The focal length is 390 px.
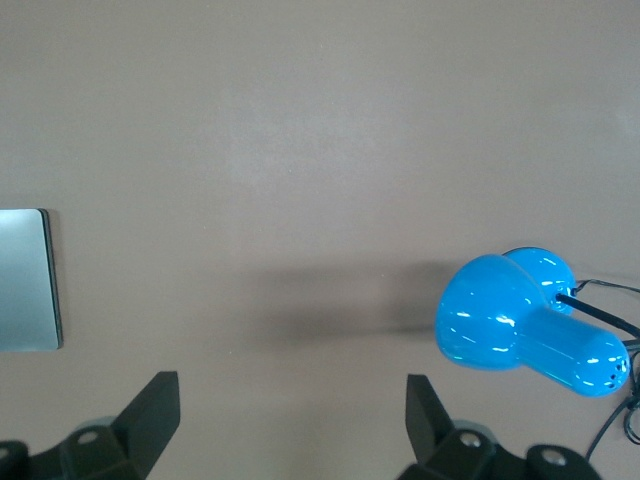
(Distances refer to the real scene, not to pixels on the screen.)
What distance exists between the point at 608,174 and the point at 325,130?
1.356 ft

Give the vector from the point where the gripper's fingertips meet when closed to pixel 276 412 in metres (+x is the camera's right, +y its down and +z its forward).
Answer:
(-0.060, 0.205, 0.433)

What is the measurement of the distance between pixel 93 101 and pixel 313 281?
40.3cm

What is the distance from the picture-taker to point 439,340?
364 mm

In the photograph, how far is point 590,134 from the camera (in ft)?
1.792

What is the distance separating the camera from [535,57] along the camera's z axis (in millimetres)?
533

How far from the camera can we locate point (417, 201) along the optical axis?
0.558 m

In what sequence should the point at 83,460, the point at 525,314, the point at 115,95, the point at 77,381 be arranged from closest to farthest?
1. the point at 83,460
2. the point at 525,314
3. the point at 115,95
4. the point at 77,381

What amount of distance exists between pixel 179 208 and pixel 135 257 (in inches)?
3.91

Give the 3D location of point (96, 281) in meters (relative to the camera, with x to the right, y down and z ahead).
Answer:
(-0.336, 0.059, 0.571)

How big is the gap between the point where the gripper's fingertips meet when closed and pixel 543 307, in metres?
0.257

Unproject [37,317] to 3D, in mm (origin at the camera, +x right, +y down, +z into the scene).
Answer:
(-424, 113, 570)

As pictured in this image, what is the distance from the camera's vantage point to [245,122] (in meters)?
0.543

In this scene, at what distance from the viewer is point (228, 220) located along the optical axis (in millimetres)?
560

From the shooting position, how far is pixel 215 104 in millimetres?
540

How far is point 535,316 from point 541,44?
16.39 inches

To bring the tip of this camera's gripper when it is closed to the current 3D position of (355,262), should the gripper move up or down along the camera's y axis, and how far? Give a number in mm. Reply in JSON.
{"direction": "up", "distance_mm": 29}

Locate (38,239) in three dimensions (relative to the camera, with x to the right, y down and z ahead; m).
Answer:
(-0.411, -0.003, 0.554)

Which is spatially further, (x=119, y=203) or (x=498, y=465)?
(x=119, y=203)

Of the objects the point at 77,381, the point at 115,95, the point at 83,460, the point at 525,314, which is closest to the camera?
the point at 83,460

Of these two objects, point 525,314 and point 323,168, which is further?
point 323,168

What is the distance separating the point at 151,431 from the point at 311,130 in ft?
1.559

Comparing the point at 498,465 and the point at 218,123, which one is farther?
the point at 218,123

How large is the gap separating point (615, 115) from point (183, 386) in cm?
74.8

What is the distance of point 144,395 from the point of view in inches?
5.02

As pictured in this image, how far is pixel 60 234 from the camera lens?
563mm

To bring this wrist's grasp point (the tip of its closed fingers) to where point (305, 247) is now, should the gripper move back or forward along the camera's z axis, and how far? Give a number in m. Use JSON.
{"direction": "forward", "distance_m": 0.402}
